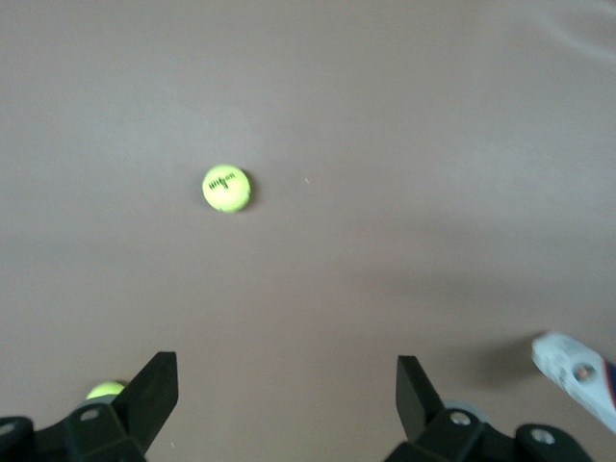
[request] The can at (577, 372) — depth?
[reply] ~0.518 metres
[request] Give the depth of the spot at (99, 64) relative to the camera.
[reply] ~0.574 metres
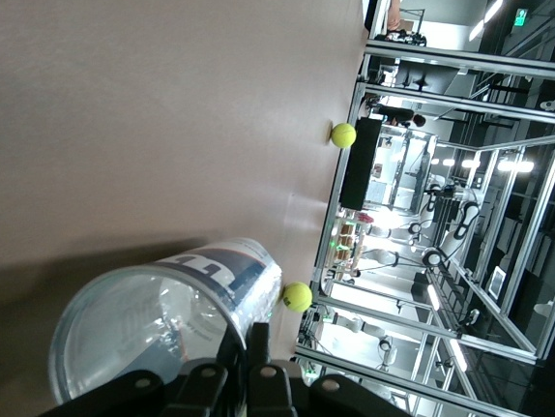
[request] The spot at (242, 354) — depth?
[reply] ~0.140 metres
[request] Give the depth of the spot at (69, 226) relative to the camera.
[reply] ~0.164 metres
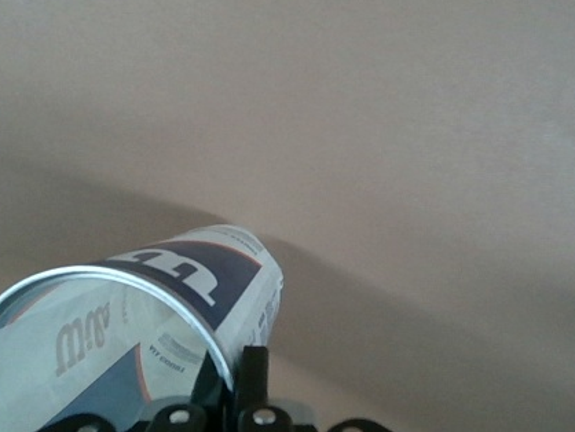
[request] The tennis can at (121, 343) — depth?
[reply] ~0.225 metres
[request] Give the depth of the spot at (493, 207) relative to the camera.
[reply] ~0.358 metres
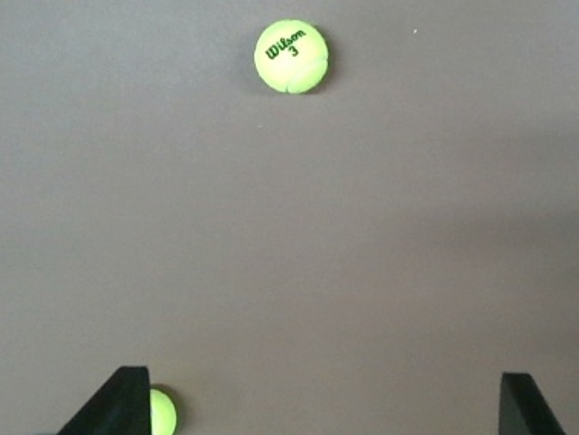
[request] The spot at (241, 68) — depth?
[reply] ~0.601 metres
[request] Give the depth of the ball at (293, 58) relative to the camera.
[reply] ~0.532 metres
